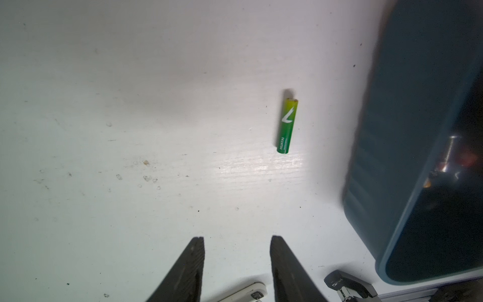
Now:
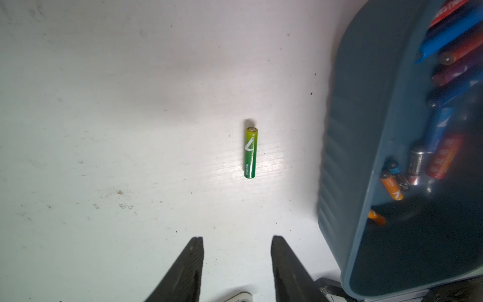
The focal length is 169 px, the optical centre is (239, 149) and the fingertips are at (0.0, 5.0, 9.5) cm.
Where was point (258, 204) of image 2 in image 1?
[285, 185]
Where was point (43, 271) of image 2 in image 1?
[53, 248]
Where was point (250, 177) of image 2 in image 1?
[284, 153]
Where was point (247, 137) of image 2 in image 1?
[286, 108]
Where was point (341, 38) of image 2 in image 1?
[392, 9]
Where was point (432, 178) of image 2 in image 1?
[460, 165]
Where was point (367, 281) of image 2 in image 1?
[399, 268]
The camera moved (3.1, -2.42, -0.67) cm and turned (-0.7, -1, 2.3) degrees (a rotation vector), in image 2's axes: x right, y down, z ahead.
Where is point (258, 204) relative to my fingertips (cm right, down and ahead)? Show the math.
Match in image 1: (285, 185)
Lens distortion: small
Corrected for the turn = (285, 185) rotated by (0.7, 1, -2.3) degrees = (289, 181)
Disparity in x = 289 - 258 = 31 px
Pixels from centre = 289 - 239 = 50 px
Depth = (focal length * move right - pixels from centre * move ahead) / disparity = (169 * 3.1 - 50 * (-0.67)) / 31 = (523.9 - (-33.5)) / 31 = 557.4 / 31 = 18.0 cm
Right of the camera ~ 2.1 cm
Down from the camera ~ 5.5 cm
From the fingertips = (right, down, depth) - fingertips = (2.1, 5.5, 18.0) - (0.0, 5.0, 9.5) = (2.1, 0.5, 8.5) cm
Would the fingertips close on that exact spot? no
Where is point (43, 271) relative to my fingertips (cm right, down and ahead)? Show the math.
Match in image 1: (53, 248)
Lens distortion: small
Corrected for the turn = (53, 248) rotated by (0.7, 1, -2.3) degrees = (65, 251)
Disparity in x = 65 - 43 = 22 px
Pixels from centre = 65 - 239 = -174 px
Depth = (focal length * move right - pixels from centre * move ahead) / disparity = (169 * 3.1 - (-174) * (-0.67)) / 22 = (523.9 - 116.58) / 22 = 407.32 / 22 = 18.5 cm
Right of the camera ~ -21.6 cm
Down from the camera ~ 12.6 cm
From the fingertips = (right, down, depth) - fingertips = (-21.6, 12.6, 18.5) - (0.0, 5.0, 9.5) = (-21.6, 7.6, 9.0) cm
Would the fingertips close on that exact spot? no
